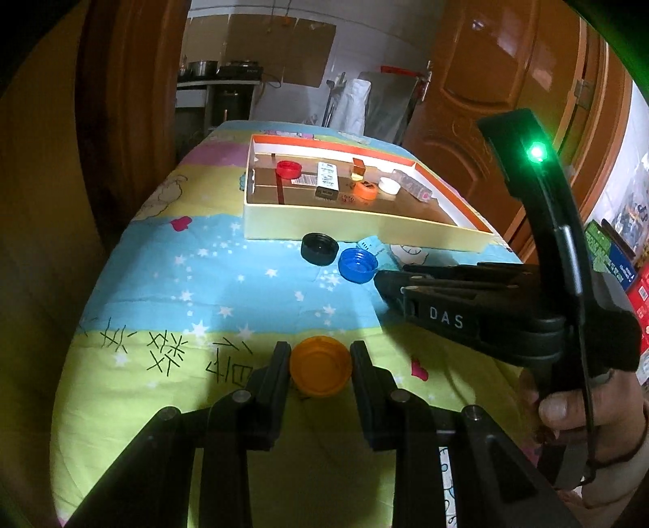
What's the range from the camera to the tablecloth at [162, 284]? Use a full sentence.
The camera is separated from the tablecloth at [162, 284] by 5.7 inches.
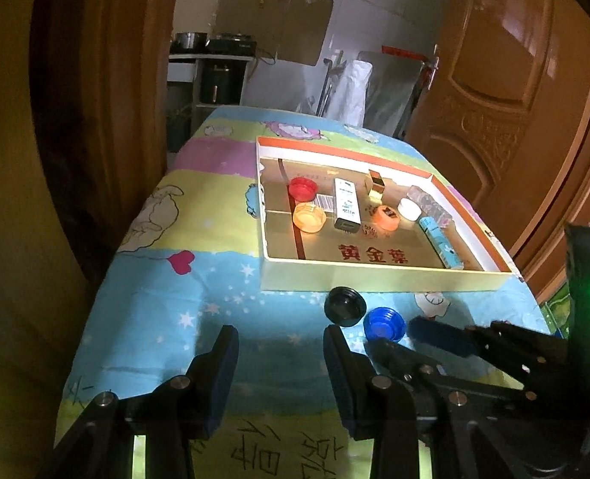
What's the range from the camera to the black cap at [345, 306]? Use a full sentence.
The camera is separated from the black cap at [345, 306] by 7.0 inches.
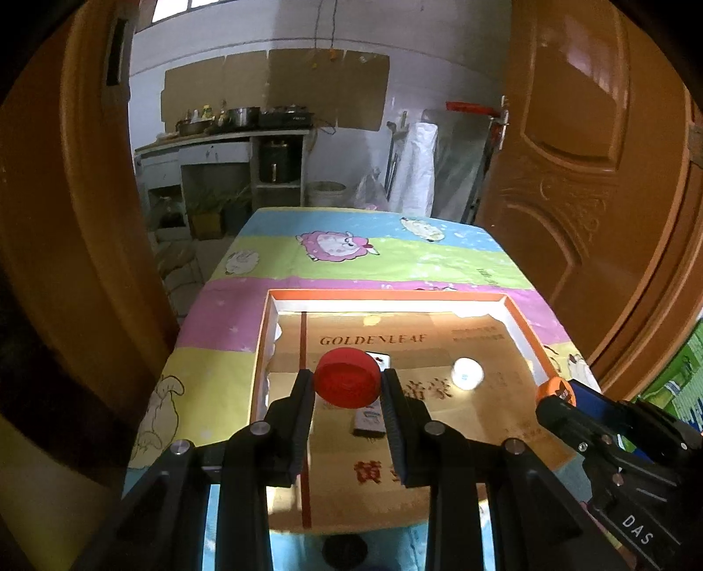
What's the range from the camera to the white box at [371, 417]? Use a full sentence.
The camera is separated from the white box at [371, 417] by 7.7 inches.
